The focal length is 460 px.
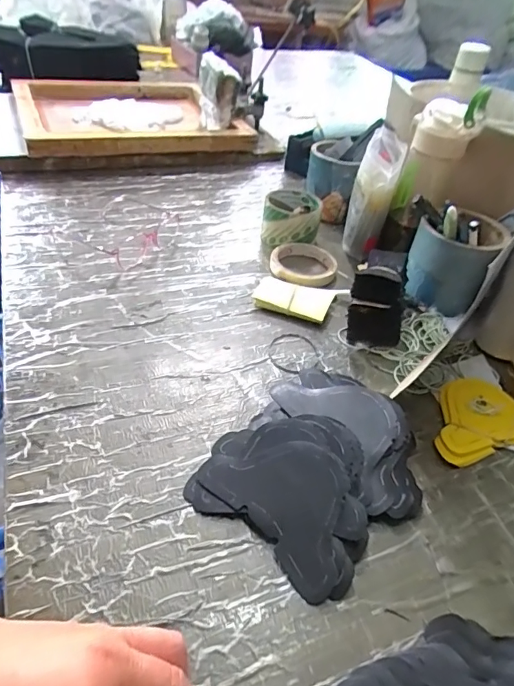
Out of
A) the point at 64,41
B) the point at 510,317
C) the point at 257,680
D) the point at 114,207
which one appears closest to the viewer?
the point at 257,680

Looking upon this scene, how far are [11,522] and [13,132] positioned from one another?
76.0cm

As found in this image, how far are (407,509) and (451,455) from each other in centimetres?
8.3

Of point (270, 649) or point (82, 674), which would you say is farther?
point (270, 649)

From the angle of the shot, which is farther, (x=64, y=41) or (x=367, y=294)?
(x=64, y=41)

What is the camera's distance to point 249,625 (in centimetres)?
30.8

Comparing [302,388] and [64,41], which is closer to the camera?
[302,388]

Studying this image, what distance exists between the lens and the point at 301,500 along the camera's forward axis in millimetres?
360

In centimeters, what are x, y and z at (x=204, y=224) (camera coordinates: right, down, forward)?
(-8.3, -18.8, 72.3)

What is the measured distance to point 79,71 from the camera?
1.092m

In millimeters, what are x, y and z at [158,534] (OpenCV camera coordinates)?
(-75, 146, 349)

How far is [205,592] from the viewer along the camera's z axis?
322 mm

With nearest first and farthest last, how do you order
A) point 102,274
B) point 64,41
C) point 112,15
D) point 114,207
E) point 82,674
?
1. point 82,674
2. point 102,274
3. point 114,207
4. point 64,41
5. point 112,15

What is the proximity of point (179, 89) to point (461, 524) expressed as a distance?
1.086 metres

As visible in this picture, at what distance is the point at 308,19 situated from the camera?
92.1 cm

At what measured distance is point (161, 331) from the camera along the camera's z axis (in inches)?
20.59

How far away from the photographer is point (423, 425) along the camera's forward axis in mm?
458

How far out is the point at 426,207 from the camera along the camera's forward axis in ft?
1.817

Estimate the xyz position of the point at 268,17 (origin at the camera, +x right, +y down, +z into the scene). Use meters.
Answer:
(0.061, -1.667, 2.338)

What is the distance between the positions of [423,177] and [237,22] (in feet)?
3.214

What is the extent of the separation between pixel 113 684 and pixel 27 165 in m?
0.785

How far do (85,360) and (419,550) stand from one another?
1.180 ft

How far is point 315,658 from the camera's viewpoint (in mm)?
298
